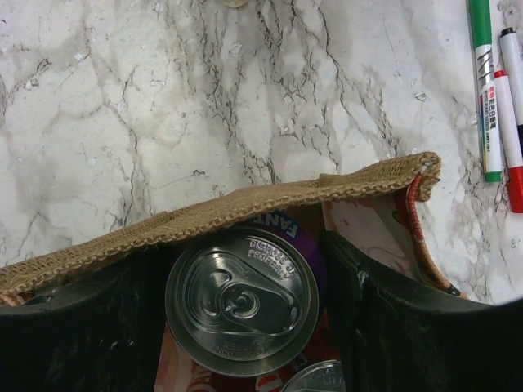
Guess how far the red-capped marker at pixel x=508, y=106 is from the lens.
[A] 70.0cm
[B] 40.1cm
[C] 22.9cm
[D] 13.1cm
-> [C]
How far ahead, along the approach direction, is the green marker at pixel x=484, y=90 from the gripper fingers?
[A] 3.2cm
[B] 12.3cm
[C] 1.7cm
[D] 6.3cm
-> [B]
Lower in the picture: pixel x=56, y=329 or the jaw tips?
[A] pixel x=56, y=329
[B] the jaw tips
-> [A]
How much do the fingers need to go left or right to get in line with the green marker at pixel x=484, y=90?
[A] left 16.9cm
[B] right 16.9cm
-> [B]
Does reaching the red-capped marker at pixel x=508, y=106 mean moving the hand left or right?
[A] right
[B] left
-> [A]
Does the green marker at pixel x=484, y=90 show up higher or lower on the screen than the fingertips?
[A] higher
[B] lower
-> [A]
